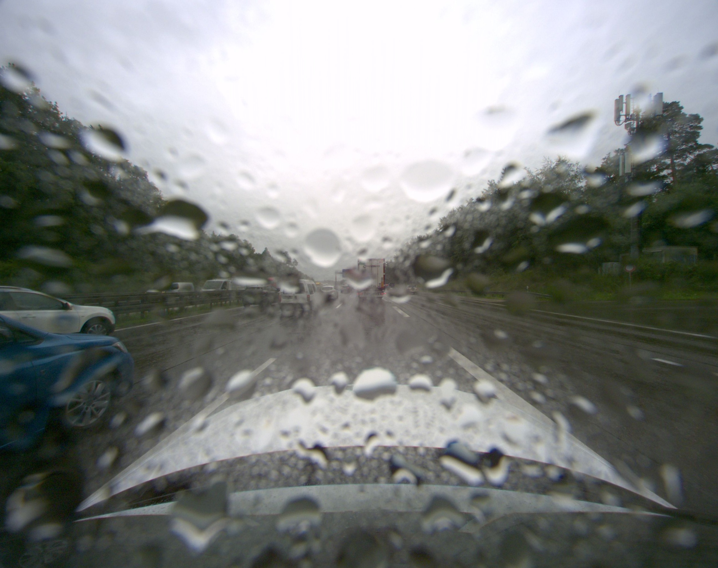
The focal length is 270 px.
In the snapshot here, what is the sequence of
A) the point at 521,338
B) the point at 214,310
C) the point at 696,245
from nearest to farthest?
the point at 521,338 < the point at 214,310 < the point at 696,245

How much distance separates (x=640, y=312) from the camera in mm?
19665

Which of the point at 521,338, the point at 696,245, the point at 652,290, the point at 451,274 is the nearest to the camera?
the point at 521,338

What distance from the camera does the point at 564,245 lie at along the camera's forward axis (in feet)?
82.0

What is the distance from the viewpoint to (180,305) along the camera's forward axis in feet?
48.6

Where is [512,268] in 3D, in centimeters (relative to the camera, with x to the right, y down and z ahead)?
(2101, -202, 3807)

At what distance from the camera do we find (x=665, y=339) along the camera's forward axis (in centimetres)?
712

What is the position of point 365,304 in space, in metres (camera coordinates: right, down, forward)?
(0.14, 2.02, 25.51)

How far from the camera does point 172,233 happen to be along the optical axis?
68.4 metres

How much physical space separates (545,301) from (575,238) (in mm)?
6962

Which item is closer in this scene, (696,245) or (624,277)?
(624,277)

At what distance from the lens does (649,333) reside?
25.8ft

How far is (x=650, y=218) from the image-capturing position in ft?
99.8

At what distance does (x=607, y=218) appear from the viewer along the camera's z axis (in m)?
35.7

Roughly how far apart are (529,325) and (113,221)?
2714 inches

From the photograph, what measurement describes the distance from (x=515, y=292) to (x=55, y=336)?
29.8m

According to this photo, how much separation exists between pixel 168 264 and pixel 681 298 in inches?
3462

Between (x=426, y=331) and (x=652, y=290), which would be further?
(x=652, y=290)

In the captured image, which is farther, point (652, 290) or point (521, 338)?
point (652, 290)

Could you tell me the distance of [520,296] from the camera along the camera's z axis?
25722 mm

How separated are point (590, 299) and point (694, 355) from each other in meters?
18.8

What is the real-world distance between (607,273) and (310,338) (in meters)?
27.1

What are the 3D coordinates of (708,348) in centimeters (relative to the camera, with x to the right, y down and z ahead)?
(779, 147, 608)
